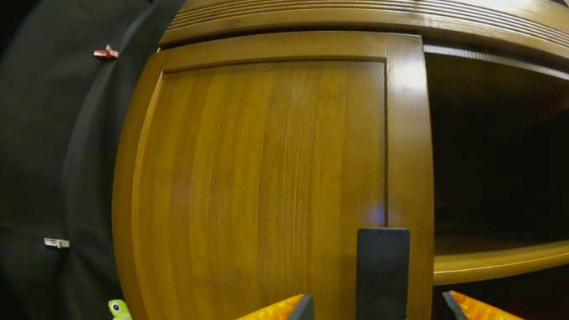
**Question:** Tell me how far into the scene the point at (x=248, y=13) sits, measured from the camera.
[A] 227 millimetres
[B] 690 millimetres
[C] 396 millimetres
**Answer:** A

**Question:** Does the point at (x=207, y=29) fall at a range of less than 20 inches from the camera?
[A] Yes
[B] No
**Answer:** A

